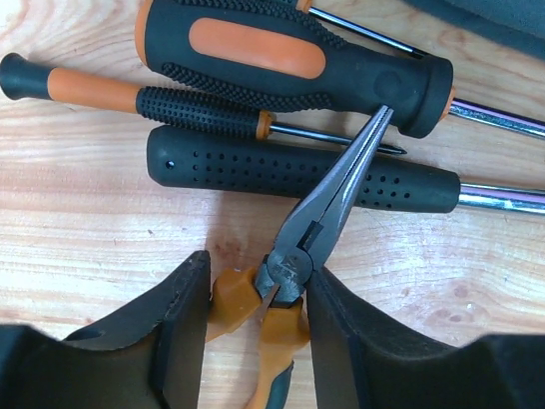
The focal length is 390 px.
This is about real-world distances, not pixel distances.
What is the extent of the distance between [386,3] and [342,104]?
42mm

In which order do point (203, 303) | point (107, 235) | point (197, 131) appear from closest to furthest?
point (203, 303), point (197, 131), point (107, 235)

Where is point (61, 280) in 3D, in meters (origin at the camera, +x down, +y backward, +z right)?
(0.032, -0.162, -0.091)

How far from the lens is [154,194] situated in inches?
5.99

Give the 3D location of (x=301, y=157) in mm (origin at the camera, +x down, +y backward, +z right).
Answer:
(-16, -133, 10)

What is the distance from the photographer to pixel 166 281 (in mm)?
112

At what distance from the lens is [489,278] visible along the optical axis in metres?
0.15

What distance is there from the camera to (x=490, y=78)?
0.14 m

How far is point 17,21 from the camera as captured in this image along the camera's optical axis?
142mm

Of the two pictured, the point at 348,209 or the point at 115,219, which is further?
the point at 115,219

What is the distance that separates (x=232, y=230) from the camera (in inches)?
6.02

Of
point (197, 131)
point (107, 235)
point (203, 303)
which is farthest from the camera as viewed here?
point (107, 235)

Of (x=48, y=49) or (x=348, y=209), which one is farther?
(x=48, y=49)

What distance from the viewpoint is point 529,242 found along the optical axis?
146mm

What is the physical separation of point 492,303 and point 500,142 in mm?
62

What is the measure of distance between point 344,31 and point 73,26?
98 millimetres

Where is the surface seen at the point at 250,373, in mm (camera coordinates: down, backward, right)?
(73, -165, -10)

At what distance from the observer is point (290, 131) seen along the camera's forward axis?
138 mm

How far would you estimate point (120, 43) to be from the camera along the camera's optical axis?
142mm

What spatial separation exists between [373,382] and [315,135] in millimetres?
95

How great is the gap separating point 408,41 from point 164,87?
0.281 ft

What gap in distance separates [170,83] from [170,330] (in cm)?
9.8

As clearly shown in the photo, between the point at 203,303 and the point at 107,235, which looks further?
the point at 107,235
